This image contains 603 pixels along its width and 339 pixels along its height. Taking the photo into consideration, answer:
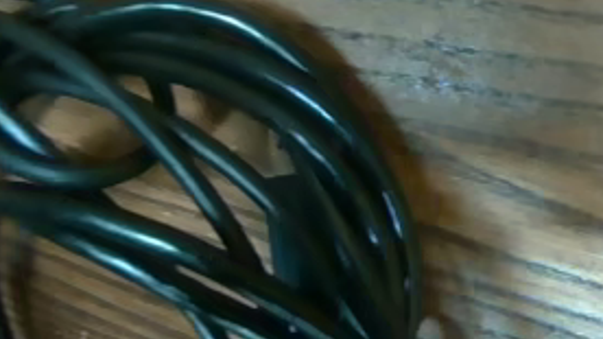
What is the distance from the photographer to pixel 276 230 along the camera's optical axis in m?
0.118

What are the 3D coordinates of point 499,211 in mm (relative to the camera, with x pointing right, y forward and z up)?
(34, 120, -7)

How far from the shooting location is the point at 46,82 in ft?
0.399

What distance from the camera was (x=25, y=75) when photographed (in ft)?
0.402

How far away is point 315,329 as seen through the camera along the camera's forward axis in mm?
109

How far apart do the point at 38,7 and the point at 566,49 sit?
0.090 m

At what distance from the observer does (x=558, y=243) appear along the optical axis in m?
0.118

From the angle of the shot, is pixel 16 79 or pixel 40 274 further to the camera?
pixel 40 274

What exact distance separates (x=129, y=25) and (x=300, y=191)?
0.040 metres

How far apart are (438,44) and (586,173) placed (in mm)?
32

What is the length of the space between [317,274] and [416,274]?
0.67 inches

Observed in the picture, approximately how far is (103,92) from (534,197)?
0.240 feet

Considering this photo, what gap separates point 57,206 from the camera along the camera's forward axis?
112 millimetres

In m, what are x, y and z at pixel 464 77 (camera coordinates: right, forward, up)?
(0.027, 0.117, 0.015)

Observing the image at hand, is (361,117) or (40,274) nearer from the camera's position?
(361,117)

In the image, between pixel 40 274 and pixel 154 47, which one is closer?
pixel 154 47

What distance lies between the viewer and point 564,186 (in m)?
0.116

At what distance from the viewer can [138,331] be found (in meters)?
0.153

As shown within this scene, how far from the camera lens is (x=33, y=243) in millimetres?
157

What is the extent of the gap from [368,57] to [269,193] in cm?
2.9

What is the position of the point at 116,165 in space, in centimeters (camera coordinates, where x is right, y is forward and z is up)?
(-3.0, 11.8, 0.1)
